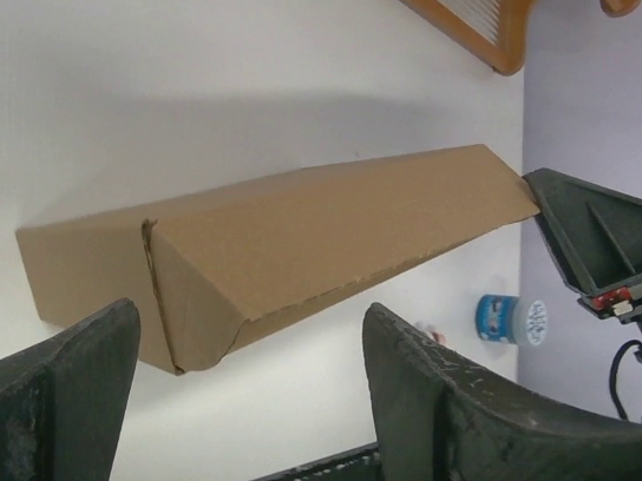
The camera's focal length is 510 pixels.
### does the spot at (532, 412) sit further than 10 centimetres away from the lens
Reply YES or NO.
NO

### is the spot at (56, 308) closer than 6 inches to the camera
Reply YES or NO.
NO

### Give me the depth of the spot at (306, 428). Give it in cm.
49.2 centimetres

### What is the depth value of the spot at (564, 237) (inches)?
12.6 inches

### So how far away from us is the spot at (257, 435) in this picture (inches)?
17.7 inches

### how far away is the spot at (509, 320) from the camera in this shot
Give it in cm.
69.3 centimetres

